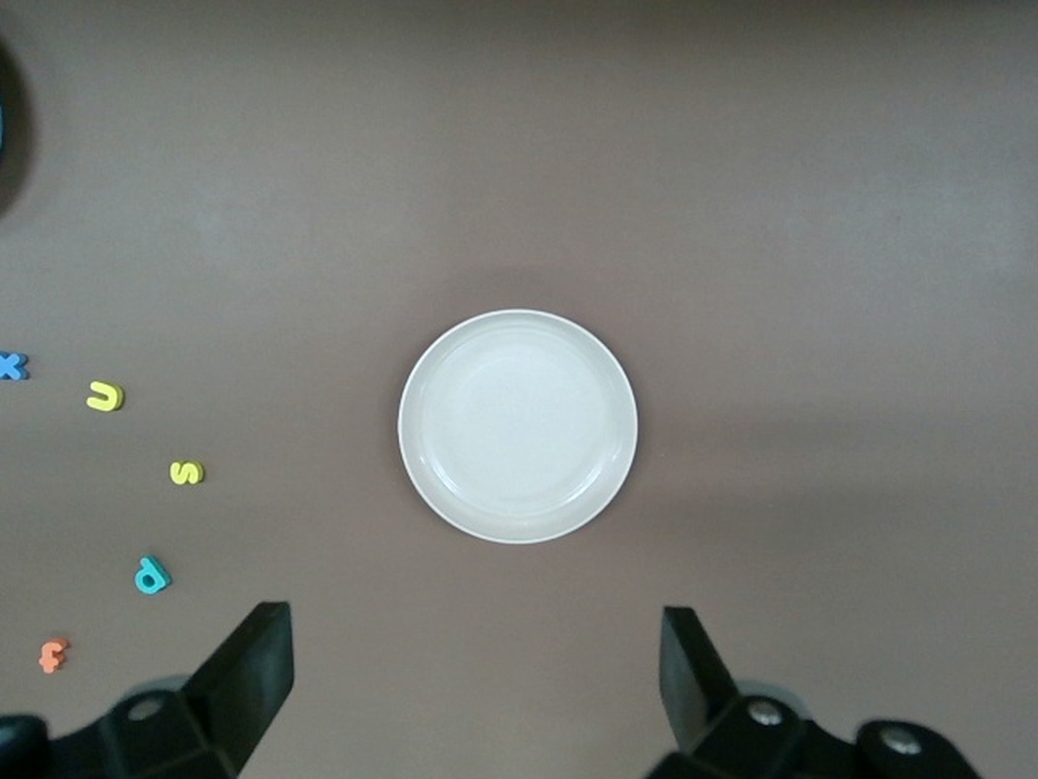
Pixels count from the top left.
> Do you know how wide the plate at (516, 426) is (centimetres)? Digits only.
19.9
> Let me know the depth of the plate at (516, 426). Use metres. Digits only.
0.538
